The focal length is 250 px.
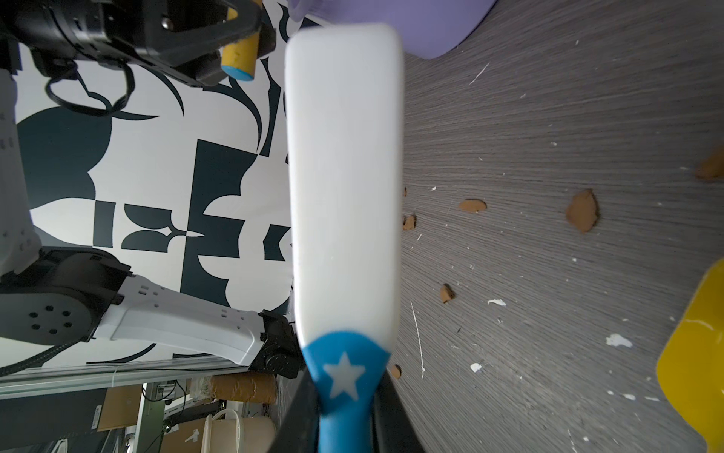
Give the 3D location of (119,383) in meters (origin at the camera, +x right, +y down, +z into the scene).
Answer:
(-0.528, 0.335, 0.583)

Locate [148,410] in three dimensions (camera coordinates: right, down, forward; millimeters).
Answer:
(-662, 562, 838)

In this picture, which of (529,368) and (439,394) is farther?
(439,394)

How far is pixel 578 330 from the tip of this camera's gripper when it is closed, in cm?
17.1

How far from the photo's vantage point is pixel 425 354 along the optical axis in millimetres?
287

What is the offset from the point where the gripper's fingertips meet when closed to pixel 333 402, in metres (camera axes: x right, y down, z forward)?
(-0.005, -0.001, -0.018)

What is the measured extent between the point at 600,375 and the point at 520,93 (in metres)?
0.206

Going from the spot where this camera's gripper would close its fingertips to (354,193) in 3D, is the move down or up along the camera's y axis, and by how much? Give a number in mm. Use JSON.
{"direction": "up", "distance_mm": 59}

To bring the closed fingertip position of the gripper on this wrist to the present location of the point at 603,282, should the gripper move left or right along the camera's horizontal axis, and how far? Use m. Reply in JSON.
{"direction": "right", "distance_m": 0.162}

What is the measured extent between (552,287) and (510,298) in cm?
3.3

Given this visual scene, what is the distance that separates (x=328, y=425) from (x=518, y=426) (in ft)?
0.695

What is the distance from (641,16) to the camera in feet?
0.521

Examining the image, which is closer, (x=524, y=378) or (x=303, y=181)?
(x=303, y=181)

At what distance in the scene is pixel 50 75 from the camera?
21.8cm

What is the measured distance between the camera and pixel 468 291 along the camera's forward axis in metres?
0.246

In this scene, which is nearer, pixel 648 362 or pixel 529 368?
pixel 648 362

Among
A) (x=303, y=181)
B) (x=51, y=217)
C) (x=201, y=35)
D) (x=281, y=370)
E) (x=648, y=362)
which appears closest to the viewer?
(x=303, y=181)

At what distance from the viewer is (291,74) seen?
0.219 ft

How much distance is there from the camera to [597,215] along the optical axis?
167 mm

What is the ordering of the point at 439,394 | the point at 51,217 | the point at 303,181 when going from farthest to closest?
the point at 51,217 > the point at 439,394 > the point at 303,181

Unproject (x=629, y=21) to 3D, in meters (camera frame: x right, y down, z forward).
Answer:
(0.181, -0.124, 0.163)

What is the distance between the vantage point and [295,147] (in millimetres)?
70

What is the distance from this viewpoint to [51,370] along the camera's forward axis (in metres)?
0.542

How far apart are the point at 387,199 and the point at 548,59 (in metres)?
0.236

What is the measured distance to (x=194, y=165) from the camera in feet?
1.912

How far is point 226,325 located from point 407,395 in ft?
0.869

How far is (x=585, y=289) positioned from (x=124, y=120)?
75.3cm
